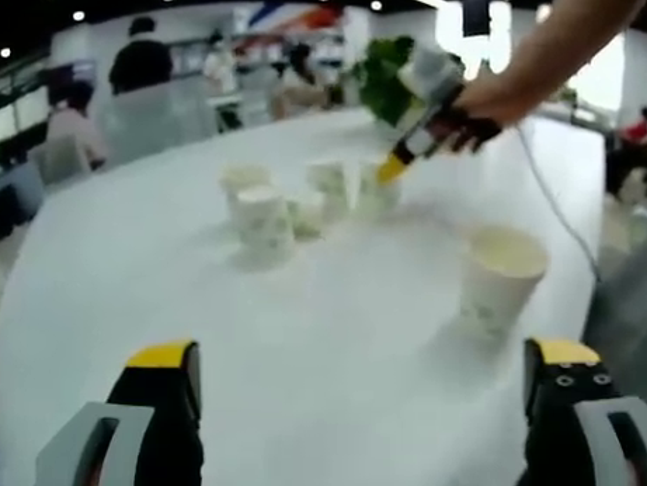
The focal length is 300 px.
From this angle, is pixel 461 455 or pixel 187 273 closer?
pixel 461 455

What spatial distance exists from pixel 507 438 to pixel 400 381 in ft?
0.327

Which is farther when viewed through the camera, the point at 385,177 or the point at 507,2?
the point at 507,2

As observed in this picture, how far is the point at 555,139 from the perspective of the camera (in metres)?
0.885

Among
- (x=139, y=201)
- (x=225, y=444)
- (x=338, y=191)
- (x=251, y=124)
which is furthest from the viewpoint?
(x=251, y=124)

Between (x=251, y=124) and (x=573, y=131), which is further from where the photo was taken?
(x=251, y=124)

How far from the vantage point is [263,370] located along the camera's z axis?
0.236m

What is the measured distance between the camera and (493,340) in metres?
0.232

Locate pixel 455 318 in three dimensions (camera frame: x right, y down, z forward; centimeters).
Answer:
(12.5, 7.5, 26.3)

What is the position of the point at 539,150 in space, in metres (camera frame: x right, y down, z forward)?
(0.684, -0.282, 0.737)

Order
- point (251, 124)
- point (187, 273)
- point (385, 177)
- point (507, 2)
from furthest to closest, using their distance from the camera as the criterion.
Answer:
point (507, 2)
point (251, 124)
point (385, 177)
point (187, 273)

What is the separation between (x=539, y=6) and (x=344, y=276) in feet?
19.361

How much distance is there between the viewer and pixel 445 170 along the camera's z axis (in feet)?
1.959

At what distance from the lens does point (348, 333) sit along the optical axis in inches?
10.41

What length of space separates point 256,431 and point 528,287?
8.94 inches

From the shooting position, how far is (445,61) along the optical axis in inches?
11.48

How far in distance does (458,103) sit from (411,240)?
0.187 meters

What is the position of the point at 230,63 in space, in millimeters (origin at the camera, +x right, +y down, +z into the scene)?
(-1609, -2874, 4121)

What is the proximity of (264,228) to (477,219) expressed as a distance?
312 millimetres

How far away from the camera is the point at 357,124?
1.067 metres

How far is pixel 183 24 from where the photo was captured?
11.209 feet

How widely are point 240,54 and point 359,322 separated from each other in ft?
17.082

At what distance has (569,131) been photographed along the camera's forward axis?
1.092 metres
